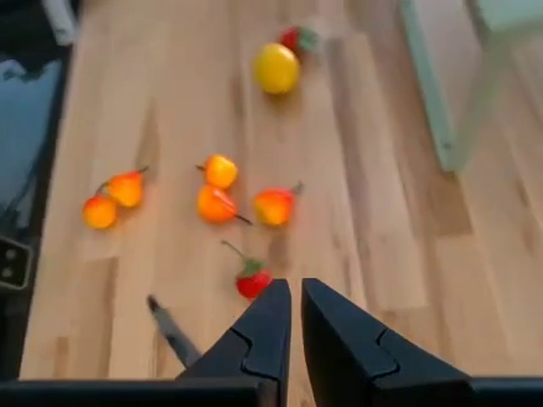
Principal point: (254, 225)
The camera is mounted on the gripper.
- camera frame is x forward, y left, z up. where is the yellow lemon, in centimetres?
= (37.3, -1.4, 14.5)
